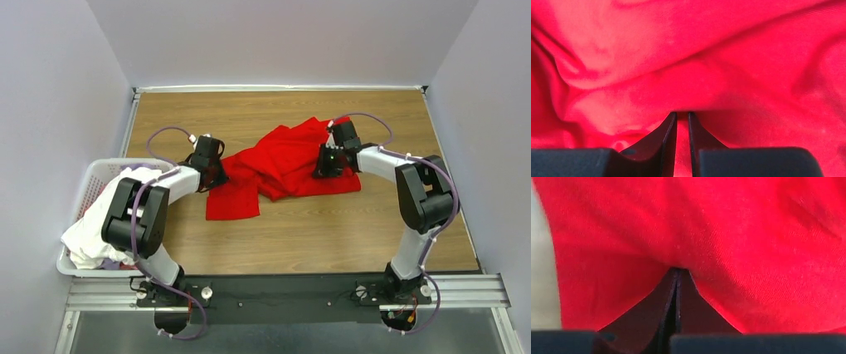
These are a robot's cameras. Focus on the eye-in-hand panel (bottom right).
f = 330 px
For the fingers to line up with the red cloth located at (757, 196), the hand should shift 34 millimetres to the right.
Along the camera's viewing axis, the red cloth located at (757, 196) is 139 millimetres out.
